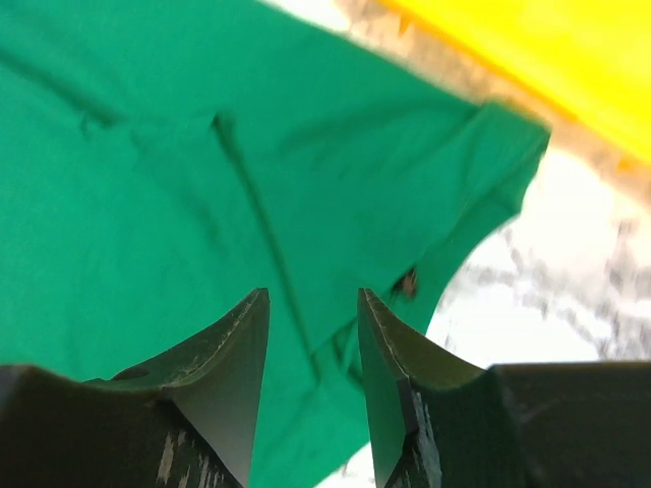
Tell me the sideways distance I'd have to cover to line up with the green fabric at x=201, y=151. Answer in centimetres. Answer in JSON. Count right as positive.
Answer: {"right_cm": -6.5}
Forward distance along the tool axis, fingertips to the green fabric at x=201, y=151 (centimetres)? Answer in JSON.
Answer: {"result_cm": 10.7}
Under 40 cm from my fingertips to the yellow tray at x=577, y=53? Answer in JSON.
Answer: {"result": true}
